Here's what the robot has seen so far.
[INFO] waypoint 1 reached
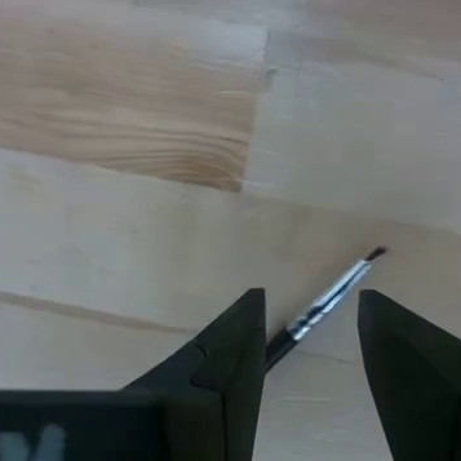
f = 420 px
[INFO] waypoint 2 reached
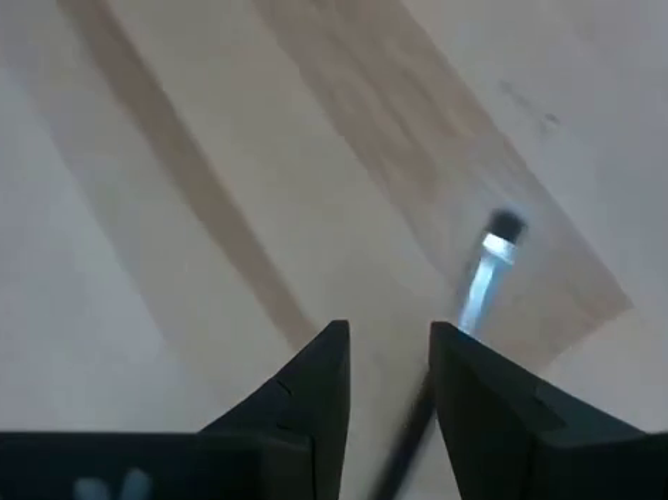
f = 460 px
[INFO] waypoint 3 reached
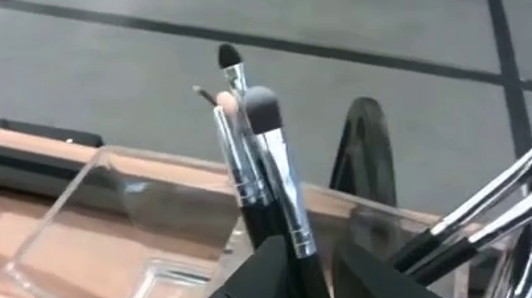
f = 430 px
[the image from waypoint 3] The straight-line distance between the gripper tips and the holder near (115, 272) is 5 inches.
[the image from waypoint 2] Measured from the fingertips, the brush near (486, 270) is 2 inches away.
